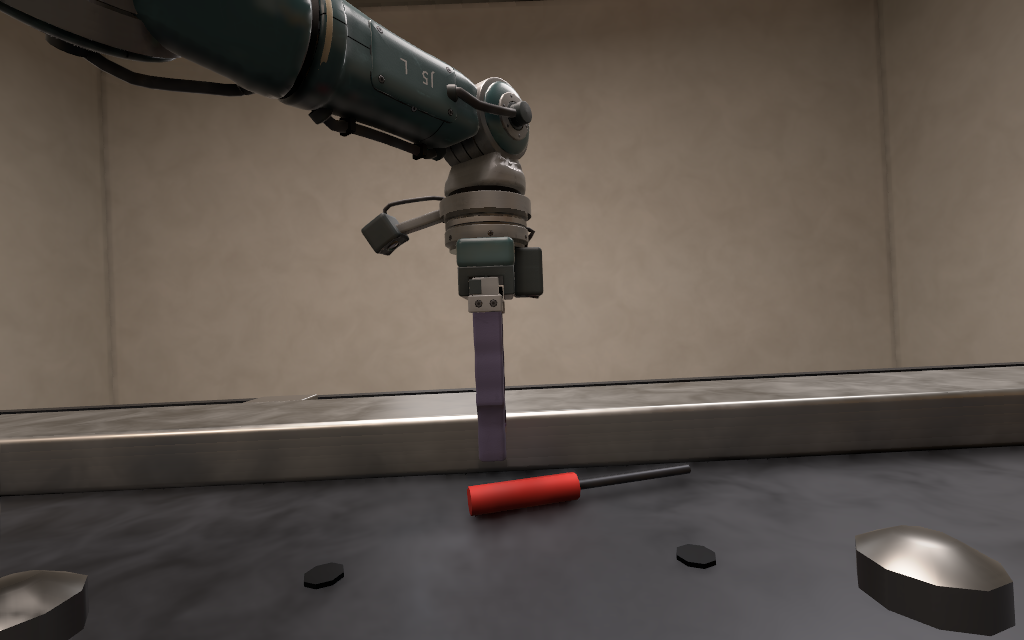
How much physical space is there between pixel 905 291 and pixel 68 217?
8.07m

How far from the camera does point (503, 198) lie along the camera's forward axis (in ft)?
1.02

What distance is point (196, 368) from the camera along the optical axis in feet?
14.88

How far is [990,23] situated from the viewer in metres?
3.60

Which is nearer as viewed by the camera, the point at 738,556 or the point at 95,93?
the point at 738,556

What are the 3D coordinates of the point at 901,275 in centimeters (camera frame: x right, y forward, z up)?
(392.6, 451.4, 44.8)

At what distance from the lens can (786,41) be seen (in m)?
4.63

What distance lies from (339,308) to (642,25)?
167.66 inches

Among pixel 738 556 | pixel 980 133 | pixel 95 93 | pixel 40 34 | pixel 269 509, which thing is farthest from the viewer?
pixel 95 93

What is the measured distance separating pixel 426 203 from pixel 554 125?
60.57 inches

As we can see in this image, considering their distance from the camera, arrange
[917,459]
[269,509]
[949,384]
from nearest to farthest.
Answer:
[269,509] < [917,459] < [949,384]

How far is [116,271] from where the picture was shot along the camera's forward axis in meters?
4.54

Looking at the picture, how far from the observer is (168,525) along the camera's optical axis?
36.0cm

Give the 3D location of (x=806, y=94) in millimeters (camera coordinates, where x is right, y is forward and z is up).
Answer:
(3045, 4631, 2332)

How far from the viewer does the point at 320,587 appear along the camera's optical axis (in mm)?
262

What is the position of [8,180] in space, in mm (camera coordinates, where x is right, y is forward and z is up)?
(-4104, 3651, 1137)

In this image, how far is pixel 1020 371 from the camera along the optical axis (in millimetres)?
562

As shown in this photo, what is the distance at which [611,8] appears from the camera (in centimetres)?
461.4

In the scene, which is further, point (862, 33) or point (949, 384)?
point (862, 33)

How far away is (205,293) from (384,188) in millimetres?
2103

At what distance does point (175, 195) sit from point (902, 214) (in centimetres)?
731.8

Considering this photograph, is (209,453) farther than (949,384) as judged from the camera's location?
No

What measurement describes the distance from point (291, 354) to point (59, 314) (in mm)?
1937
